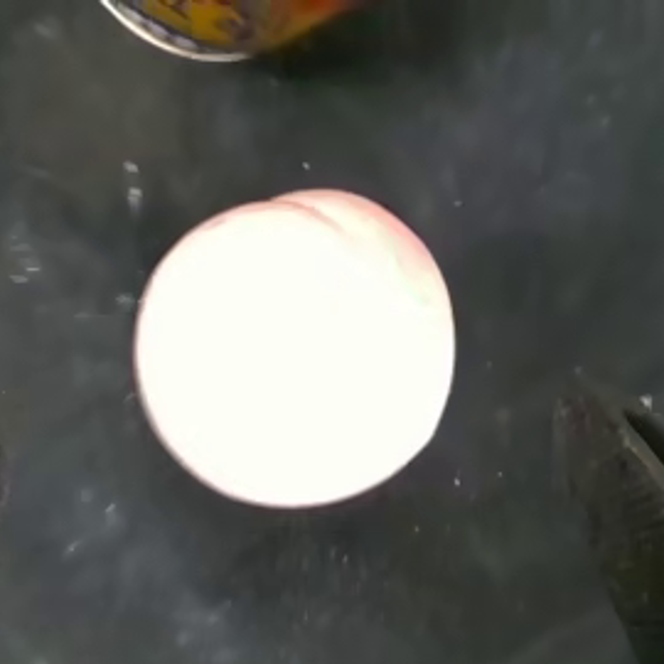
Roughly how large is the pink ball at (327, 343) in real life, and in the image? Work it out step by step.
Real size ≈ 6.6 cm
Endpoints: (138, 391), (450, 313)
Size in the image = √((450 − 138)² + (391 − 313)²) = 322 px
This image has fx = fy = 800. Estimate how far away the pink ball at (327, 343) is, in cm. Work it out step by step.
Depth = focal length × real size / size in the image = 800 × 6.6 / 322 = 16.4 cm
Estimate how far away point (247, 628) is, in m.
0.216
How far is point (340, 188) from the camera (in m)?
0.189
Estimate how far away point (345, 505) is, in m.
0.213
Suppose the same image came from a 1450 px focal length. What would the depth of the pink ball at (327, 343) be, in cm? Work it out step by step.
Depth = focal length × real size / size in the image = 1450 × 6.6 / 322 = 29.7 cm
